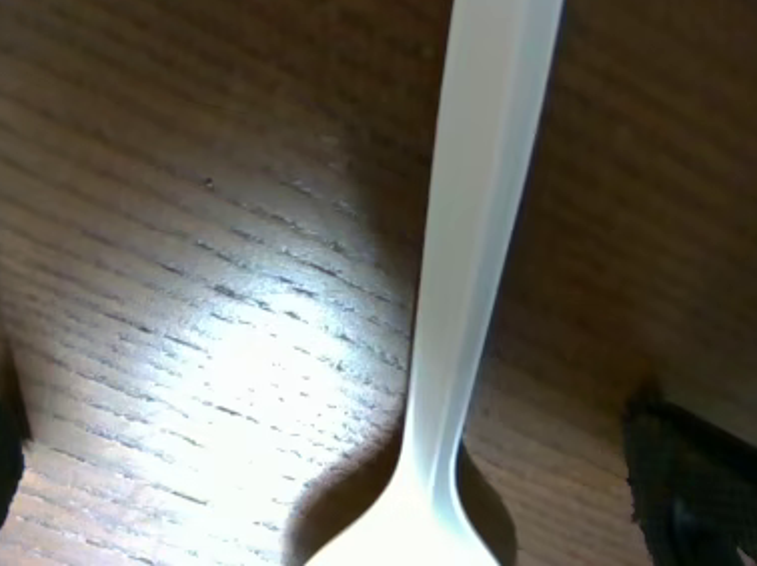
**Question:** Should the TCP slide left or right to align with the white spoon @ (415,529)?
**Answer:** Right.

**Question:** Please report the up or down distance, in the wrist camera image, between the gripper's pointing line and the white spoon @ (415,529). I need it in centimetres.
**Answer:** Down: 1.5 cm.

